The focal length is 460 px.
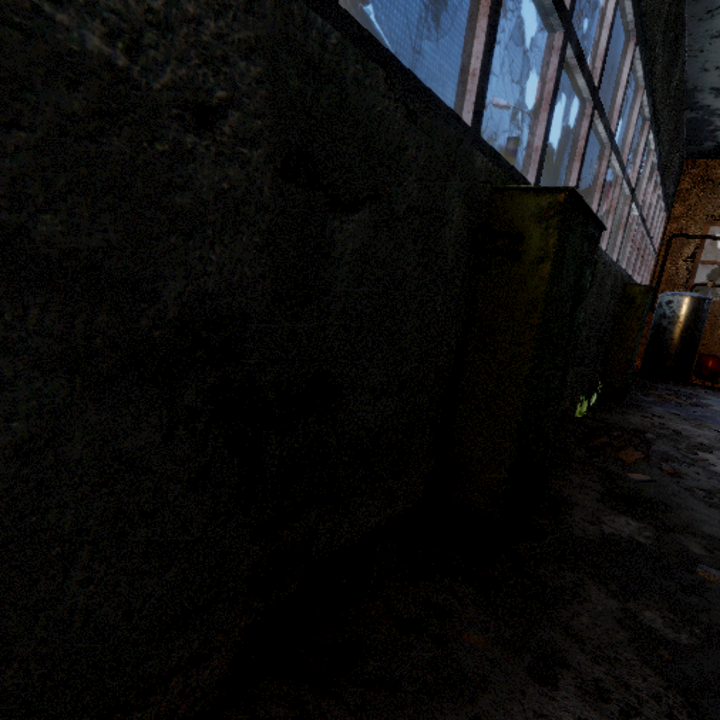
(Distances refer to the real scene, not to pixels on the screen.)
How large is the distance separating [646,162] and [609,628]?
9.13 meters

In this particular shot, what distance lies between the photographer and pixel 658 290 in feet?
47.6

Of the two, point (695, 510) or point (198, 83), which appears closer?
point (198, 83)

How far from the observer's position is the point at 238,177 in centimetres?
141

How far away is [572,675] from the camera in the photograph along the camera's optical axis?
217 cm

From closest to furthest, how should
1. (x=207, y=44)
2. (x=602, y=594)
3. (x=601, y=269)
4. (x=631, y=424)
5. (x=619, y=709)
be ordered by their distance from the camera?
(x=207, y=44), (x=619, y=709), (x=602, y=594), (x=601, y=269), (x=631, y=424)

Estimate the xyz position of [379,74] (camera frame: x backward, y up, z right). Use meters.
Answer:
(-1.83, 1.09, 0.08)

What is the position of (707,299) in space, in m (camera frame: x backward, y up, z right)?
(-13.35, 1.79, 10.54)

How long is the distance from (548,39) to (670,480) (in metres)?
4.73

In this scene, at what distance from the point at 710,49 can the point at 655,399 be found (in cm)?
704

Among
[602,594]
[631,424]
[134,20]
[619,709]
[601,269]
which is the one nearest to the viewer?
[134,20]

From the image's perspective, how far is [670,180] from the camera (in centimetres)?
1211

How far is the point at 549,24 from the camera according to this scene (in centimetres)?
341

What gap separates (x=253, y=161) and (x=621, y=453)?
5.88m

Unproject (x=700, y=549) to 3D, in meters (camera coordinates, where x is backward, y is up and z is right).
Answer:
(-3.59, -1.61, 2.88)

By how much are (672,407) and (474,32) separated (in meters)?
9.98

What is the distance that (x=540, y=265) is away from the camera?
2.75 metres

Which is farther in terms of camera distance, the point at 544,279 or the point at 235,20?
the point at 544,279

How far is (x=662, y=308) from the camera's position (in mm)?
13971

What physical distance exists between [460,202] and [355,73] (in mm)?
1057

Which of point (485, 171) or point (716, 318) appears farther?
point (716, 318)

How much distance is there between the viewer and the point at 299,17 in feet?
4.86

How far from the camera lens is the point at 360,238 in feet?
6.35
